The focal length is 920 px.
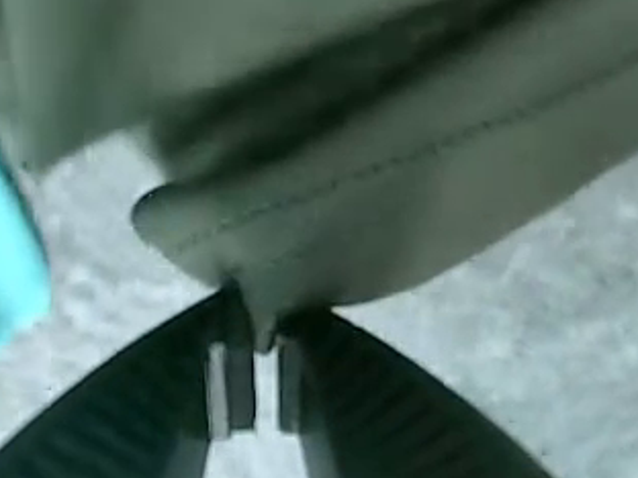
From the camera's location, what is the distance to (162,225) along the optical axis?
13.6 centimetres

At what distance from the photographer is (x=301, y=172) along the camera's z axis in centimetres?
13.4

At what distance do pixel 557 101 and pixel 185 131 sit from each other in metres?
0.06

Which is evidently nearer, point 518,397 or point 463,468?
point 463,468

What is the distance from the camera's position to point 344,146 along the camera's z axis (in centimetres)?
13.3

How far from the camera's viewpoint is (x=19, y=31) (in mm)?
113

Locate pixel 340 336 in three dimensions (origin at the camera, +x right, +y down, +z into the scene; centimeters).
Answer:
(0.3, 1.3, 12.7)

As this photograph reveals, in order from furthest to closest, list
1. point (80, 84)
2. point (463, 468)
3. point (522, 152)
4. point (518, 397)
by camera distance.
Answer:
1. point (518, 397)
2. point (522, 152)
3. point (80, 84)
4. point (463, 468)

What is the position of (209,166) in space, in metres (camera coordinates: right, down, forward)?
(-0.016, -0.011, 0.135)

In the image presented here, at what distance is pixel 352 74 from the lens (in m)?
0.13

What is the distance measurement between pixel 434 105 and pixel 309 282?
0.03 metres

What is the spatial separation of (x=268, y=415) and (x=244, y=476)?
0.02 meters

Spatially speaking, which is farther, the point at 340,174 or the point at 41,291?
the point at 41,291

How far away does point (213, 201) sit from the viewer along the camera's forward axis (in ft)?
0.44

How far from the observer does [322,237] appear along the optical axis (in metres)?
0.14

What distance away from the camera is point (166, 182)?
139mm

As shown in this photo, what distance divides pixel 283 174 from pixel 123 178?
31mm

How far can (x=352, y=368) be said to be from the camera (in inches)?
4.69

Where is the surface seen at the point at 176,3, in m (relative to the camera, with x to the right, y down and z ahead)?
(-0.019, -0.031, 0.118)

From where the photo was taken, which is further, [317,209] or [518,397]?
[518,397]

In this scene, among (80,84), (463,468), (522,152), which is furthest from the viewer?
(522,152)
